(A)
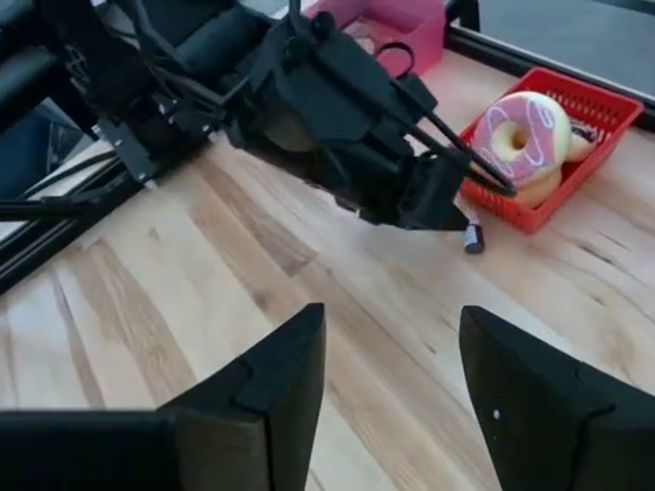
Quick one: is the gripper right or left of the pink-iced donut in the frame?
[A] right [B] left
B
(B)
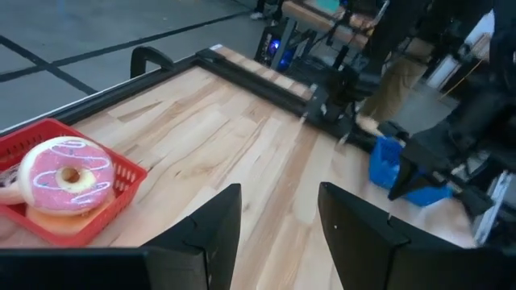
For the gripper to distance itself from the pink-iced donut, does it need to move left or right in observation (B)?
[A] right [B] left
A
